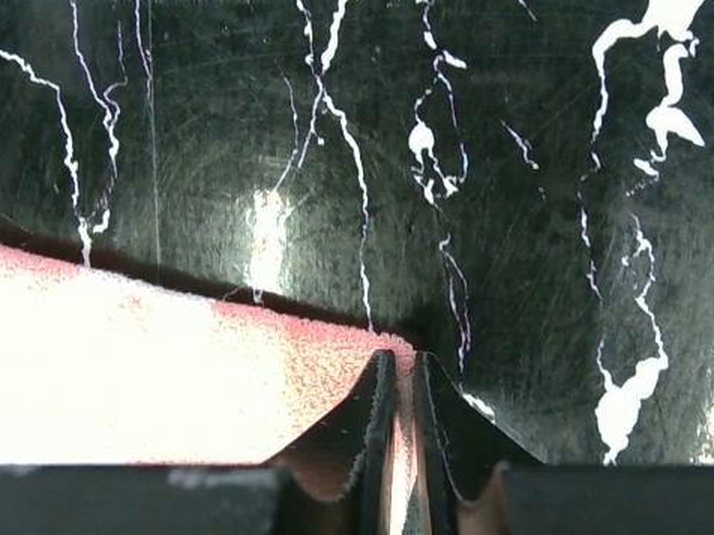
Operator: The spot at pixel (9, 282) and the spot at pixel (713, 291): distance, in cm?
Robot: approximately 18.2 cm
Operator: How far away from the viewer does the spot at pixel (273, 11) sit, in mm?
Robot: approximately 141 mm
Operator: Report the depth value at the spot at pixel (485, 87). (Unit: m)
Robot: approximately 0.134 m
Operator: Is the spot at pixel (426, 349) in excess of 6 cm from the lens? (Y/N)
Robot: Y
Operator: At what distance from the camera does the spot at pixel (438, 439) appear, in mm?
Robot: approximately 90 mm
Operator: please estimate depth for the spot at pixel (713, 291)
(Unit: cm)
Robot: approximately 13.3 cm
